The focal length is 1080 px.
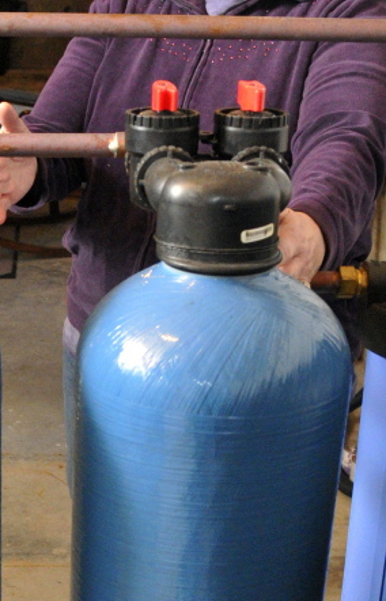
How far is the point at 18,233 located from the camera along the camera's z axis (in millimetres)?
5017

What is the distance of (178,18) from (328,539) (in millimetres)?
527

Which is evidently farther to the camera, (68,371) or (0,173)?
(68,371)

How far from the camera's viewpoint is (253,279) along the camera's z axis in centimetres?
88

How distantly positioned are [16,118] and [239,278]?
0.46 metres

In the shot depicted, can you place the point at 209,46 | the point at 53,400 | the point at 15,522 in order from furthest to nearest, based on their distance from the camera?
the point at 53,400, the point at 15,522, the point at 209,46

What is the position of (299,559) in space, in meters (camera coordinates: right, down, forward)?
(0.09, 0.22, 0.91)

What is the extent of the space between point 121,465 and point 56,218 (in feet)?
14.6

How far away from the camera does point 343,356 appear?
900 mm

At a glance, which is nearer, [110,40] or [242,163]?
[242,163]

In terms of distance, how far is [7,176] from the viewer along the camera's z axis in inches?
53.6

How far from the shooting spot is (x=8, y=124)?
4.00ft

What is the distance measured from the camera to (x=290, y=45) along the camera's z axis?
1.48 m

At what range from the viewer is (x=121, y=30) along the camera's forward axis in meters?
1.09

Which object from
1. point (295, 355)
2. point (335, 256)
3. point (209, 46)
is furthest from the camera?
point (209, 46)

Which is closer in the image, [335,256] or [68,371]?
[335,256]

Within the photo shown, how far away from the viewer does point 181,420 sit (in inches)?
32.4

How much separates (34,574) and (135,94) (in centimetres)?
132

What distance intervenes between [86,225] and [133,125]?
0.61 m

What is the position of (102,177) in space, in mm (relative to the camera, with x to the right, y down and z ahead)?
(-130, -176, 1563)

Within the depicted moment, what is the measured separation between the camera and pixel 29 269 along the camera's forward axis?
4.51 m

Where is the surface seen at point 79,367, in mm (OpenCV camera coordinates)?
(-95, 56, 896)

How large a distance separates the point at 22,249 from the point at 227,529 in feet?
12.7
